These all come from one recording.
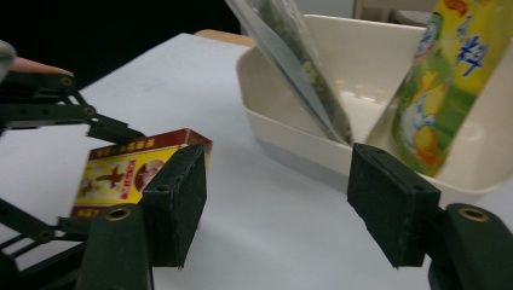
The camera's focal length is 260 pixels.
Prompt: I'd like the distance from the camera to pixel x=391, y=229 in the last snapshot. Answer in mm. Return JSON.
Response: {"answer_mm": 75}

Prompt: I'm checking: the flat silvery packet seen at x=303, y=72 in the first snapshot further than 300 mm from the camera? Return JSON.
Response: {"answer": false}

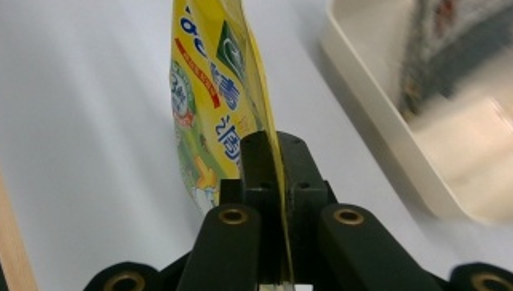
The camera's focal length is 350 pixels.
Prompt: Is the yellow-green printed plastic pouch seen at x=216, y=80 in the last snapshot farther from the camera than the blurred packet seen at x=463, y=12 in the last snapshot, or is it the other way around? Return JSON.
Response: {"answer": "blurred packet"}

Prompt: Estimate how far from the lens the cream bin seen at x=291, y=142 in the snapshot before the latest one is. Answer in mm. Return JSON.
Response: {"answer_mm": 257}

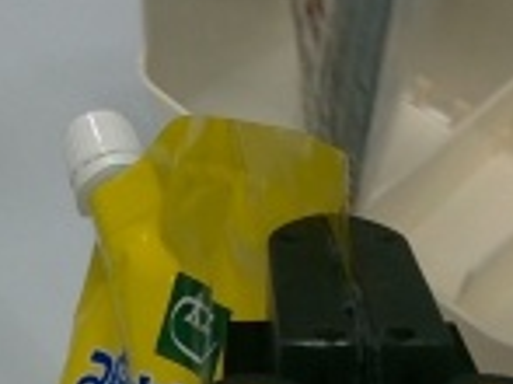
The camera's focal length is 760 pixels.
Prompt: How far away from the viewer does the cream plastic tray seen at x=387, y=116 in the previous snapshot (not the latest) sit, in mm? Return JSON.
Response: {"answer_mm": 290}

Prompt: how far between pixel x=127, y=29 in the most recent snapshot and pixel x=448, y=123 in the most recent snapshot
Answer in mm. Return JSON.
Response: {"answer_mm": 195}

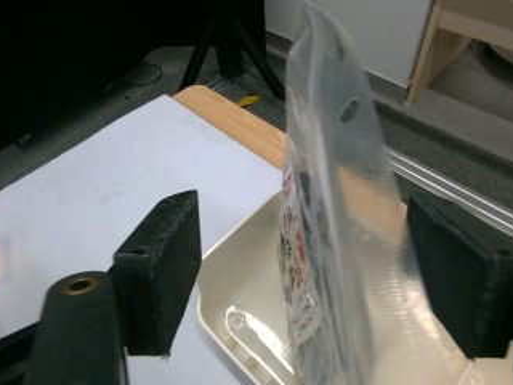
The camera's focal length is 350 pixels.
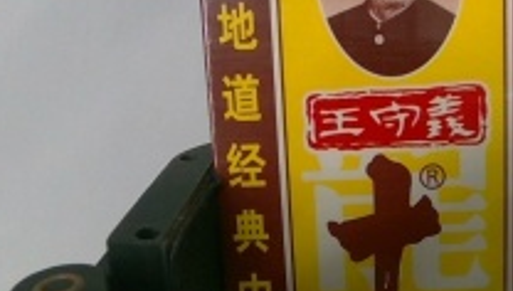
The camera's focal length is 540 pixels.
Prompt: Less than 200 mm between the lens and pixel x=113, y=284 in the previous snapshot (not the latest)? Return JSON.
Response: {"answer": true}

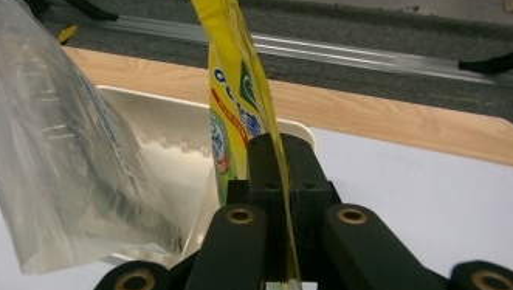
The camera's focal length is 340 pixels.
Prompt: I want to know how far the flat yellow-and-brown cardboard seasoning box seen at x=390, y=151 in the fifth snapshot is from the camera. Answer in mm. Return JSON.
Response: {"answer_mm": 73}

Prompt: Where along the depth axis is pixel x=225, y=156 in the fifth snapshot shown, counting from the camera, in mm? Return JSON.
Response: {"answer_mm": 78}

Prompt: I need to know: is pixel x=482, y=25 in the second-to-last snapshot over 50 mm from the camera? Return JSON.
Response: {"answer": true}

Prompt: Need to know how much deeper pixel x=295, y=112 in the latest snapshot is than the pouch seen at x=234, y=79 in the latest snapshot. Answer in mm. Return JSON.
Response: {"answer_mm": 297}

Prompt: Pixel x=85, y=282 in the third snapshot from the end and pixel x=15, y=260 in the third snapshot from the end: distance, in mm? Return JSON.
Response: {"answer_mm": 410}

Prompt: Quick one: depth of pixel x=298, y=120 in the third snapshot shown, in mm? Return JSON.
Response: {"answer_mm": 400}

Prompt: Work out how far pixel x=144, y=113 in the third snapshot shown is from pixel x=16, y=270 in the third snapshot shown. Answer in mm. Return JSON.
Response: {"answer_mm": 114}

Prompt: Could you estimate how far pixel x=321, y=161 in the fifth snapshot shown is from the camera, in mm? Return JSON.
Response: {"answer_mm": 75}

